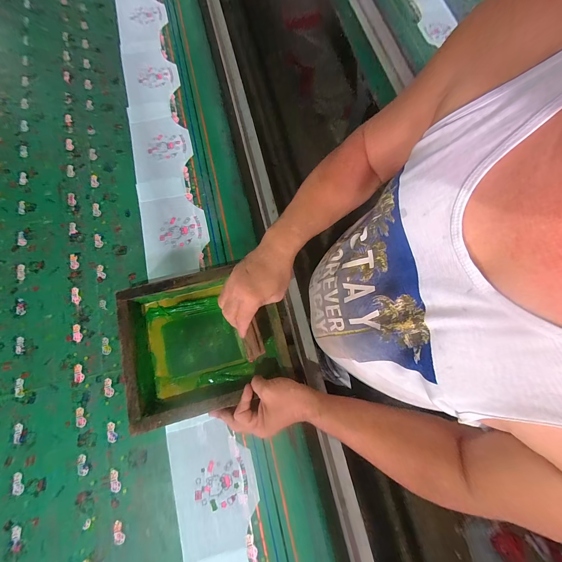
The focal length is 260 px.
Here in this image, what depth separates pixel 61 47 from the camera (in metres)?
0.716

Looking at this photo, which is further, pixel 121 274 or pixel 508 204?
pixel 121 274

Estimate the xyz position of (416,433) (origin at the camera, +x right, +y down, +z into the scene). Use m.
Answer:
(0.186, 0.208, 0.355)

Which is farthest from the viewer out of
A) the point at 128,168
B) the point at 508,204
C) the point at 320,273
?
the point at 128,168

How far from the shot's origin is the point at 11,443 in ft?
1.481

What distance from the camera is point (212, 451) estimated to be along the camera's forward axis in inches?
18.25

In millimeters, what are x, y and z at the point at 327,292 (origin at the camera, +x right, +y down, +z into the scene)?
(72, 18, 400)

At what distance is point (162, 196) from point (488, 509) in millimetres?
739

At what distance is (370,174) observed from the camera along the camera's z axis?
1.349 ft

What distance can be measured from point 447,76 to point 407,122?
5.7cm

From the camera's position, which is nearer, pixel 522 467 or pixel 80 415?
pixel 522 467

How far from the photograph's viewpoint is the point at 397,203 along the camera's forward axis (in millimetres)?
280

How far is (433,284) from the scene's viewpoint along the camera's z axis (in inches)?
9.86

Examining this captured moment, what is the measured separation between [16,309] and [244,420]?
1.662 feet

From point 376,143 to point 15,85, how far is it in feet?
3.051

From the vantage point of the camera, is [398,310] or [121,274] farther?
[121,274]

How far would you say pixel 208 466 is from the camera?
0.457m

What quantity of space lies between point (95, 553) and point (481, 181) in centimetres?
71.9

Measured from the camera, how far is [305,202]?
1.311ft

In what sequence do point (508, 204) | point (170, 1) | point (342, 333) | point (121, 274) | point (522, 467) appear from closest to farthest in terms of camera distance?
1. point (508, 204)
2. point (522, 467)
3. point (342, 333)
4. point (121, 274)
5. point (170, 1)

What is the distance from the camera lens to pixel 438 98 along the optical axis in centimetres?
25.9

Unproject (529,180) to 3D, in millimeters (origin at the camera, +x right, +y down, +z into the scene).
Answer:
(175, -70, 182)

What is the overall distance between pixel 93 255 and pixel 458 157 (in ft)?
2.117
